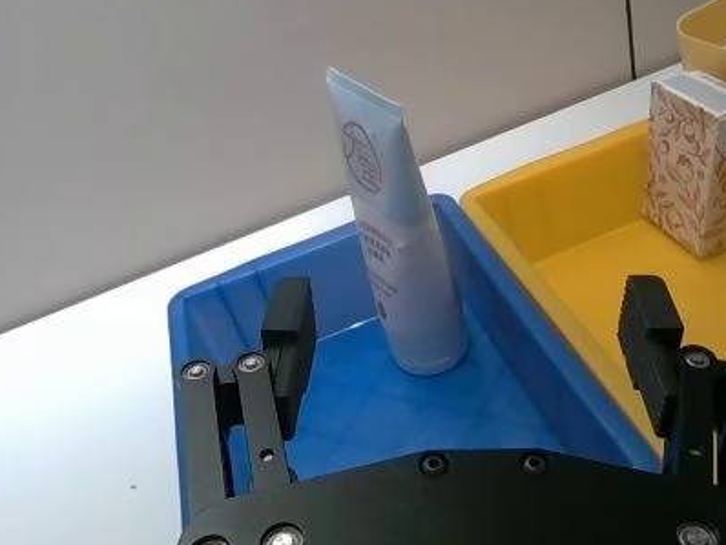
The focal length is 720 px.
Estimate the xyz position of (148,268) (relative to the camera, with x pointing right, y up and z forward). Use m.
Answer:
(-0.165, 0.004, 0.579)

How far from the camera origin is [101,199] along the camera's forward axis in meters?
0.536

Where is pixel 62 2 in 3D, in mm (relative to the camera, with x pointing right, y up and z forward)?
(-187, 169, 456)

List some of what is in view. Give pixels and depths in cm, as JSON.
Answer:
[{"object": "pale-blue tube", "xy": [391, 221], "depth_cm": 32.8}]

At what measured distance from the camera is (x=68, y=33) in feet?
1.530

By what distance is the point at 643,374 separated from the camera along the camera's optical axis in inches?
6.33

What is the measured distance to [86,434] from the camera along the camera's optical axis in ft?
1.469

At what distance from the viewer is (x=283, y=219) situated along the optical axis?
0.602 meters

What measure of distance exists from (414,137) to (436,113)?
28mm

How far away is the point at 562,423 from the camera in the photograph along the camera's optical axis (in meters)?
0.317

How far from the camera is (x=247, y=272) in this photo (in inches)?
16.95

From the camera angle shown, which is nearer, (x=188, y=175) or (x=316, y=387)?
(x=316, y=387)

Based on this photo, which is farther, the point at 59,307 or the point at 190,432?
the point at 59,307

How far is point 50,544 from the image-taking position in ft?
1.278

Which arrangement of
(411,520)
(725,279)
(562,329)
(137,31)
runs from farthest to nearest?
(137,31), (725,279), (562,329), (411,520)

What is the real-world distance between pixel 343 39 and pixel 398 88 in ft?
0.212

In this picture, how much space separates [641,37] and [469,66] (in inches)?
7.07

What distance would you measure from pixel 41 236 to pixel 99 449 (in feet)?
0.586
